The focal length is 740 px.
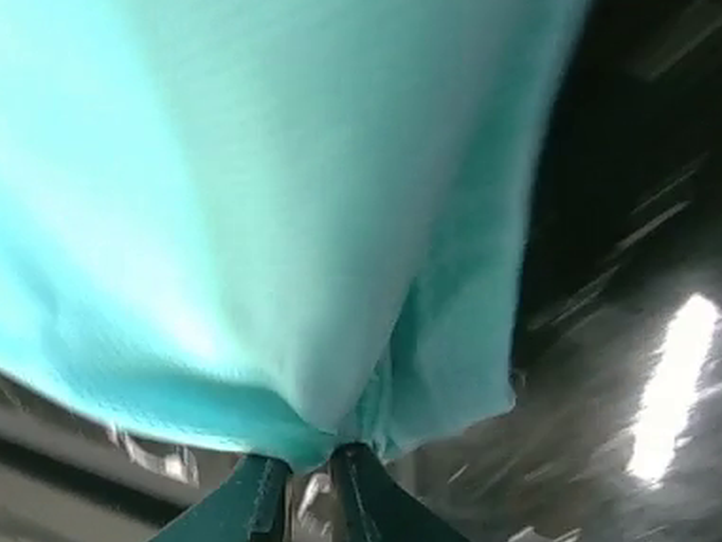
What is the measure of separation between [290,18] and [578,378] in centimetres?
6.6

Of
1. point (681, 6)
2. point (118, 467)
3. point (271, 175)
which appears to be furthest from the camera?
point (118, 467)

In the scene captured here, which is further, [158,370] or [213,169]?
[158,370]

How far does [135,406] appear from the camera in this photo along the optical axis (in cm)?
13.6

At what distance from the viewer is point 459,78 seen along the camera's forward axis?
0.262ft

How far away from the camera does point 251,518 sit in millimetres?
93

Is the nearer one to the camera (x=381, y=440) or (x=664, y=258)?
(x=664, y=258)

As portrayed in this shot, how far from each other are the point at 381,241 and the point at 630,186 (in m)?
0.030

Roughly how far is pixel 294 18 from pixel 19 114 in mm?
55

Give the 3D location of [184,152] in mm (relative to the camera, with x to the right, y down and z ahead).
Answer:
(-24, -16, 100)

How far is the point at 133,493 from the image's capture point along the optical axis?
0.711 feet

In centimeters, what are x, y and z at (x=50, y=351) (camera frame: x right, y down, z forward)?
(-6.2, 1.6, 14.3)

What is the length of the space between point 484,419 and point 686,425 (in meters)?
0.032

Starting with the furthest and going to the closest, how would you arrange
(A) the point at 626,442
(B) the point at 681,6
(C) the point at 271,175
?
(A) the point at 626,442 > (C) the point at 271,175 > (B) the point at 681,6

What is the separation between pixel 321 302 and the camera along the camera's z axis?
0.103 m

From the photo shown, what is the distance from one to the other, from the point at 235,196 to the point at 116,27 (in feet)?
0.082

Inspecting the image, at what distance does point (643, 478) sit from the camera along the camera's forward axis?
0.120 metres

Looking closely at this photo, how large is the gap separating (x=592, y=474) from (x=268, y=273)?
0.065 metres

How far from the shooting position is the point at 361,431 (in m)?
0.121

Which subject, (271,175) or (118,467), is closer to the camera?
(271,175)

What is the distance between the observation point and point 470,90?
0.081 metres

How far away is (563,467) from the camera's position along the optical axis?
0.127 m

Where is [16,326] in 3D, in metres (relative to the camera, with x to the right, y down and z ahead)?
(-0.070, 0.011, 0.147)
